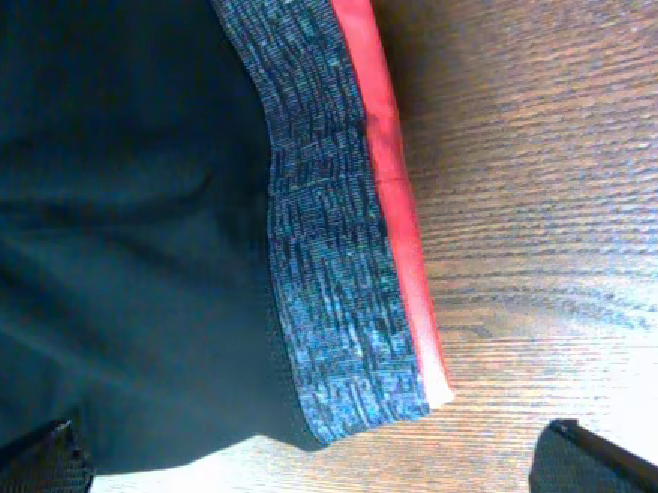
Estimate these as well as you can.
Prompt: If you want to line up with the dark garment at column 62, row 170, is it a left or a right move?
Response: left

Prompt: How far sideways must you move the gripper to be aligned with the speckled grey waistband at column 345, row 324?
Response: 1.0 cm to the right

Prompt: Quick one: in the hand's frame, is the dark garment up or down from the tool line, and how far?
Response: 2.8 cm up

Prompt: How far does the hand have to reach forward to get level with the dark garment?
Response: 11.3 cm

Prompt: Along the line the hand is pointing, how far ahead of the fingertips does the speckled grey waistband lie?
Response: 4.5 cm

